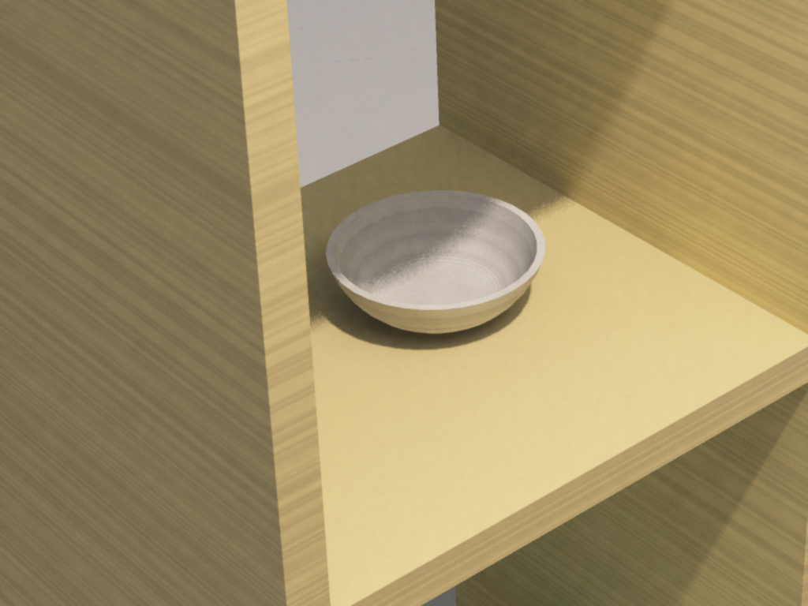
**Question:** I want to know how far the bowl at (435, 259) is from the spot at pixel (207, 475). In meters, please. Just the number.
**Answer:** 0.194

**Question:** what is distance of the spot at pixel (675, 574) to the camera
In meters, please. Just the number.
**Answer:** 1.019

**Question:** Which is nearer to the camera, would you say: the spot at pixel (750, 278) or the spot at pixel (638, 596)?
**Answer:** spot at pixel (750, 278)

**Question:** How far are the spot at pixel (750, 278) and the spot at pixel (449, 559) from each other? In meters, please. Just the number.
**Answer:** 0.178

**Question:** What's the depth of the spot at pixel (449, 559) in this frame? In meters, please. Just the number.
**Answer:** 0.804

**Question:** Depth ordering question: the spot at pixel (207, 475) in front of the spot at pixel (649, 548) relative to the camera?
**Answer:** Yes.

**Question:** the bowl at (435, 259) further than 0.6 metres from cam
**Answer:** Yes.

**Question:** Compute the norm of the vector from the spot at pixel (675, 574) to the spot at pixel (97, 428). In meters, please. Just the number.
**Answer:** 0.300

